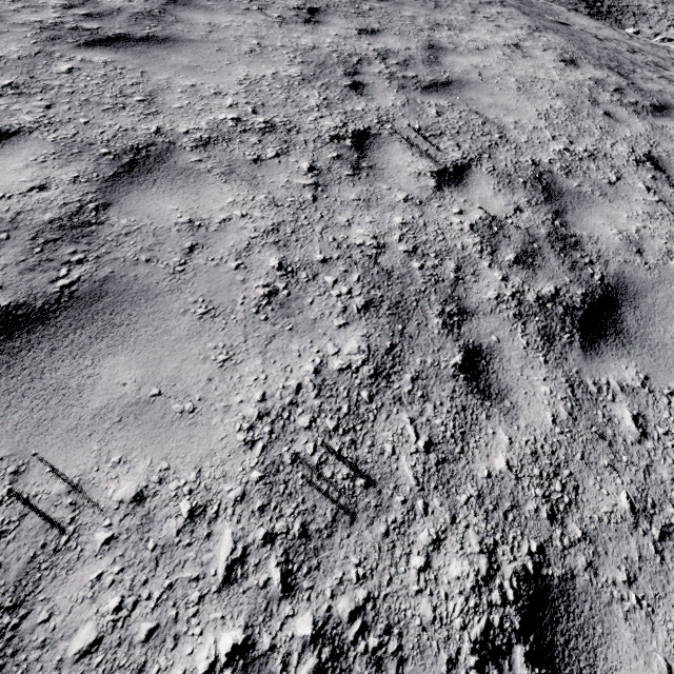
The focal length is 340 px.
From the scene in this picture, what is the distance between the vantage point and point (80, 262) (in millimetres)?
2174

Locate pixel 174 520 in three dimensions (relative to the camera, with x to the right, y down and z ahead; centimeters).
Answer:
(-73, 83, 151)

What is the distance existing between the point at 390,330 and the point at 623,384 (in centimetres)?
170

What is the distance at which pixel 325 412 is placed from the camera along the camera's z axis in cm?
191

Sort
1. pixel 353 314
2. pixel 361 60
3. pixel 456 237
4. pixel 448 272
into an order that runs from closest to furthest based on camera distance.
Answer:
pixel 353 314, pixel 448 272, pixel 456 237, pixel 361 60

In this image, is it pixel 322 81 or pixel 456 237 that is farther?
pixel 322 81

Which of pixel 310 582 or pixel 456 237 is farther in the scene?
pixel 456 237

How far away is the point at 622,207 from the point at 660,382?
2.35 meters

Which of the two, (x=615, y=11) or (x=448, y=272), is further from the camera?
(x=615, y=11)

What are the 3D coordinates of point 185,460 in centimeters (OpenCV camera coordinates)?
(-74, 61, 165)

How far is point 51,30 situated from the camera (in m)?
3.78

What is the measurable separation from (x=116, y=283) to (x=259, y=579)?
187 centimetres

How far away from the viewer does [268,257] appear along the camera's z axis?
8.13ft

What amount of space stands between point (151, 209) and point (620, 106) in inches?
290

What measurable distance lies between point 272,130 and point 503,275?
8.82 feet

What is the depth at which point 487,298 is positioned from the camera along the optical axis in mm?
2633

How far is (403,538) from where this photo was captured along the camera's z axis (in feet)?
5.34

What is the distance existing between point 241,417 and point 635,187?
5175 millimetres

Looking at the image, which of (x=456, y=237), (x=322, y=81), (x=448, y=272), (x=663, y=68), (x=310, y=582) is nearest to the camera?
(x=310, y=582)

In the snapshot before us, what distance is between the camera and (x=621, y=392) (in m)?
2.33

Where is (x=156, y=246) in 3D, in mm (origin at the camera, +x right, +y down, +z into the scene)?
(-1260, -628, 2352)

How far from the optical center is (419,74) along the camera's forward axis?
502cm

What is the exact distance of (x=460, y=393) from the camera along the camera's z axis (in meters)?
2.12
